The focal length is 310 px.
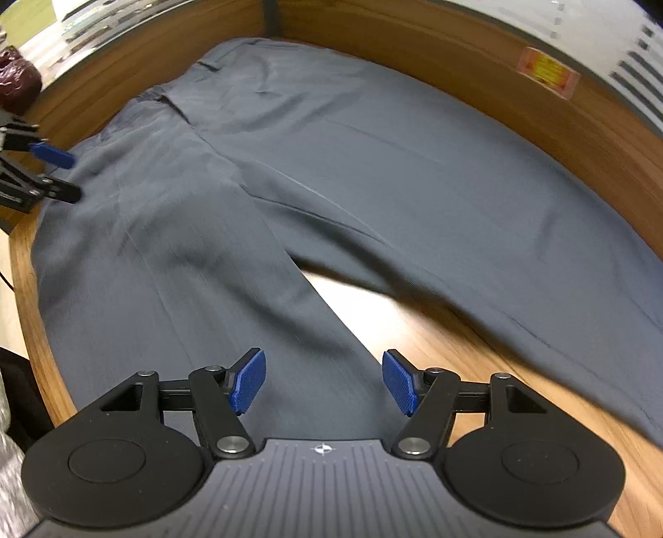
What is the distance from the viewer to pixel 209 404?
2.79 inches

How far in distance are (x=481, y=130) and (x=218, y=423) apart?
1.210 feet

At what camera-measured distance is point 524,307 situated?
8.11 inches

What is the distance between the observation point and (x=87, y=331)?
20.4 centimetres

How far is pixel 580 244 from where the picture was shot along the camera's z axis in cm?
22.4

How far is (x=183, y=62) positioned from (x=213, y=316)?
1.299 ft

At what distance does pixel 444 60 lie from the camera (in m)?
0.303

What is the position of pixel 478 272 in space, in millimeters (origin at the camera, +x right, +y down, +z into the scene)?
(121, -8, 223)

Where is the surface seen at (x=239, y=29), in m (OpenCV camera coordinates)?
(-0.137, -0.411, 0.361)

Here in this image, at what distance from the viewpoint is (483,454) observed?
48 millimetres

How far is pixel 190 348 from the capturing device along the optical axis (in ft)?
0.663

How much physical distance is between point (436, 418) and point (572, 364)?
0.205 meters

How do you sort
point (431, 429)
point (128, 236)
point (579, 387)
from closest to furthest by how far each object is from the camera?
point (431, 429) < point (579, 387) < point (128, 236)

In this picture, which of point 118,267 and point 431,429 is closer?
point 431,429

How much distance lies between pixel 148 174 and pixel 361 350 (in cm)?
26.3

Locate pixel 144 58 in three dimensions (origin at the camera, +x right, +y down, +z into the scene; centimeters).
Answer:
(-25.1, -31.4, 29.2)

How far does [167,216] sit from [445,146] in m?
0.277

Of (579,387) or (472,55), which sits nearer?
(579,387)

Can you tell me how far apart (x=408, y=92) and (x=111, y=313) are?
1.294ft

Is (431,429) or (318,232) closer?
(431,429)

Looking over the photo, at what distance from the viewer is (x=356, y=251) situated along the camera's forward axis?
23.1 cm

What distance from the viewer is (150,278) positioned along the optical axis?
0.225m

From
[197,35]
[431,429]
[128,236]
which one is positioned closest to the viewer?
[431,429]
